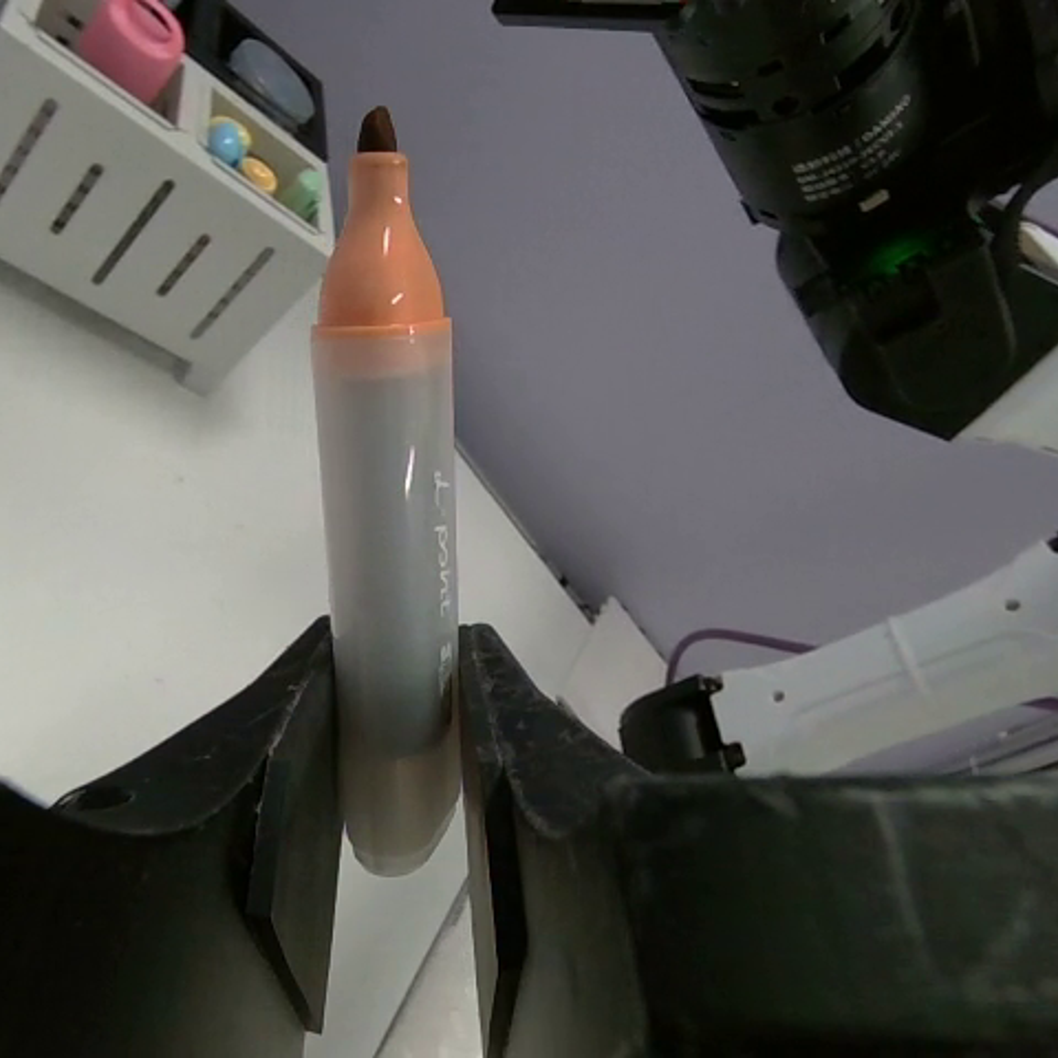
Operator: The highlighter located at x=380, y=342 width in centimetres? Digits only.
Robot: 1.7
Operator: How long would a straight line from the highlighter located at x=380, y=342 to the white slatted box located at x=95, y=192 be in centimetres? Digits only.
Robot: 39.7
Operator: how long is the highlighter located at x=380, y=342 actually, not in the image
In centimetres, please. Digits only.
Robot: 10.7
